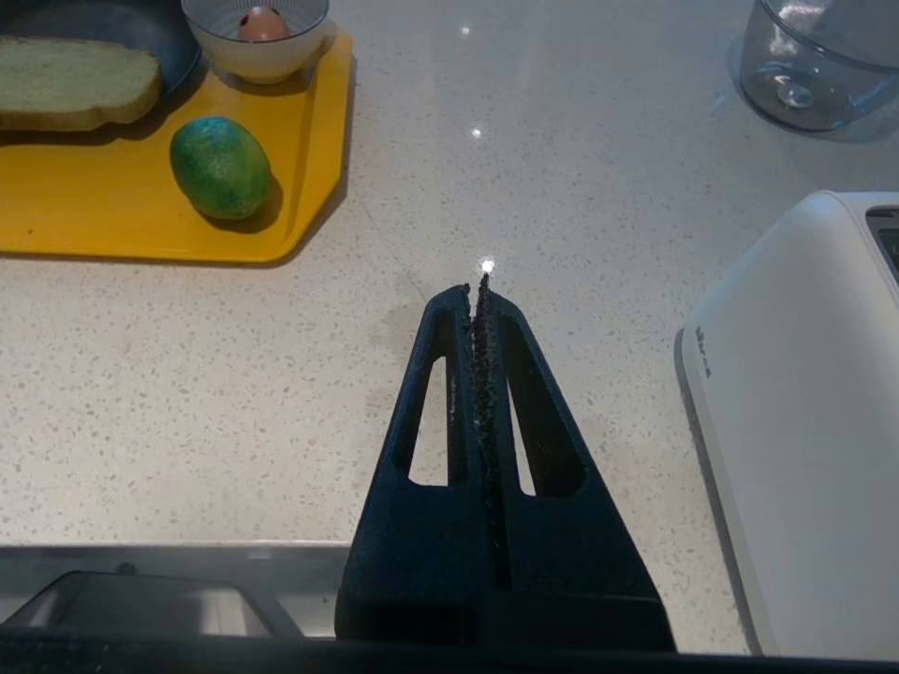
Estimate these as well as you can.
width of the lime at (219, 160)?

58 millimeters

